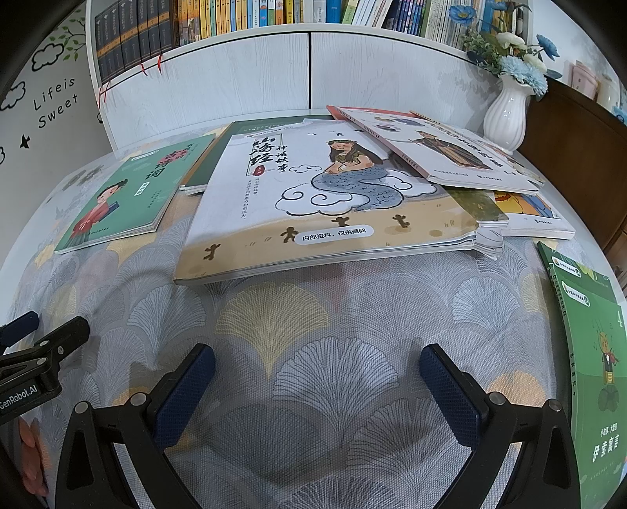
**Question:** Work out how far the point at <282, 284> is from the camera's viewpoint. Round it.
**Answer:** 13 cm

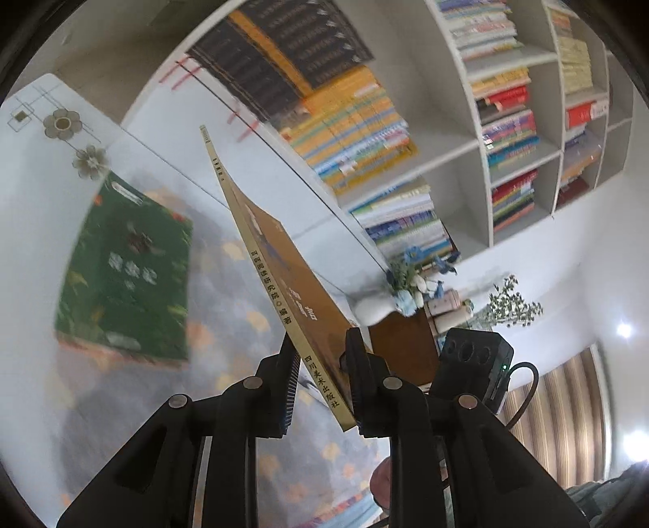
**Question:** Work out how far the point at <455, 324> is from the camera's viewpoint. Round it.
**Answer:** 98 cm

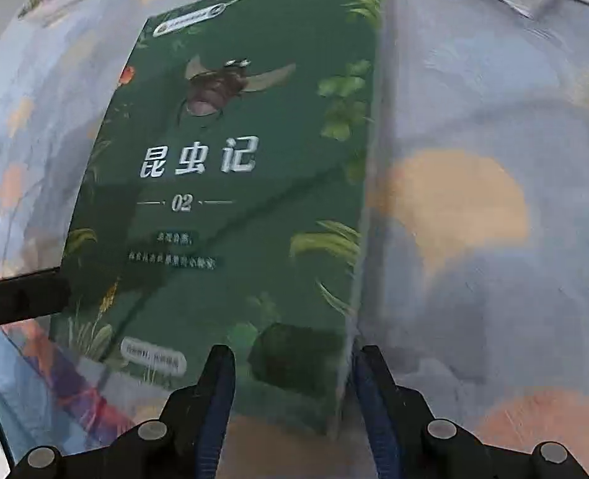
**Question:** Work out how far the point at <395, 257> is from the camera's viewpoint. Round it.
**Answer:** 11 cm

